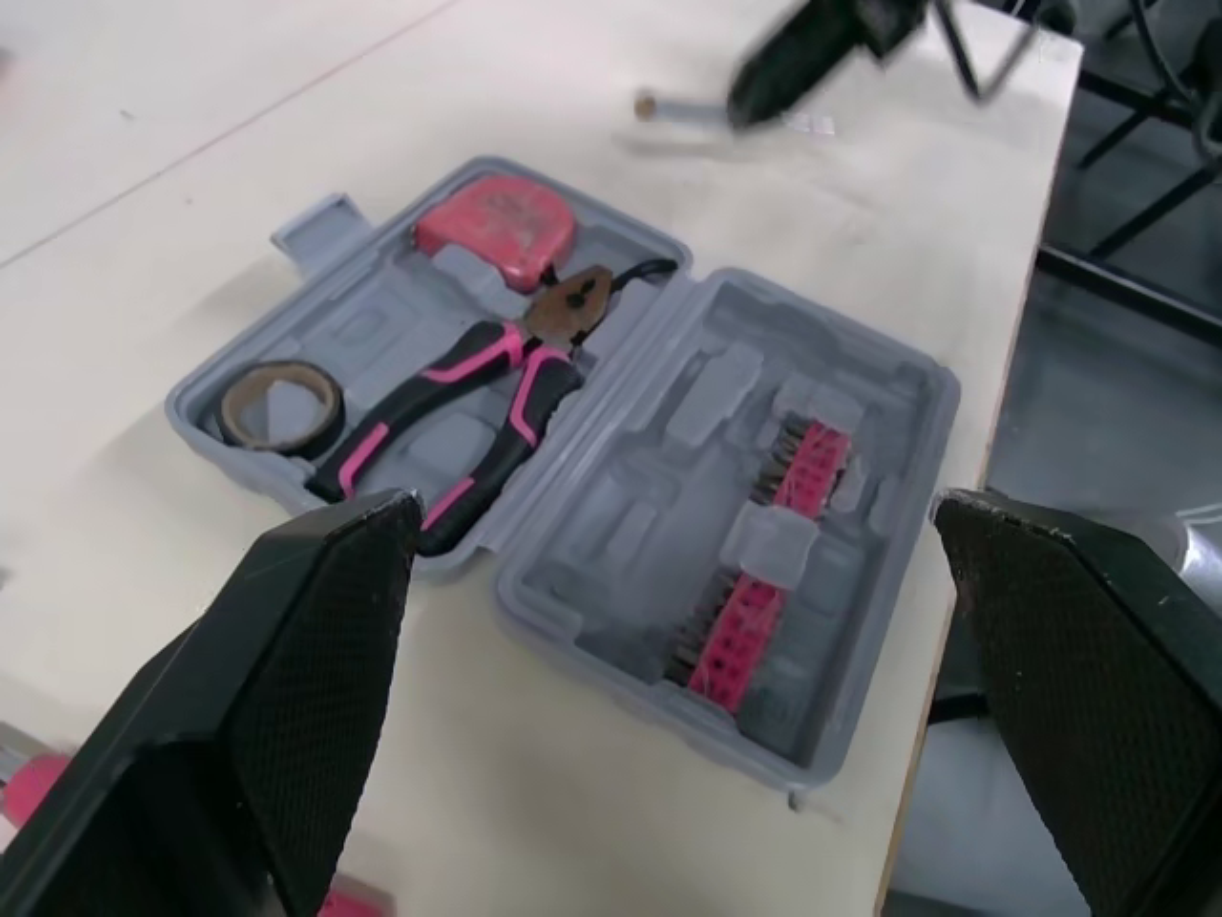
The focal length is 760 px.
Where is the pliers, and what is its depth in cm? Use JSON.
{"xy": [541, 342], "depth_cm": 30.2}
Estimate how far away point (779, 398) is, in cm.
30.6
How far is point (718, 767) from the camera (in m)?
0.228
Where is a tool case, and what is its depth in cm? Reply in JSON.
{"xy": [613, 530], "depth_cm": 26.3}
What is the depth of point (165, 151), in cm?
35.7
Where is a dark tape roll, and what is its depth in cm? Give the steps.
Pixel: (249, 386)
Opposite edges: (219, 395), (344, 417)
Size in pixels = √((344 − 219)² + (417 − 395)²) = 127 px
True size ≈ 4.4 cm
Distance from the camera = focal length × true size ÷ size in pixels = 760 × 4.4 ÷ 127 = 26.3 cm
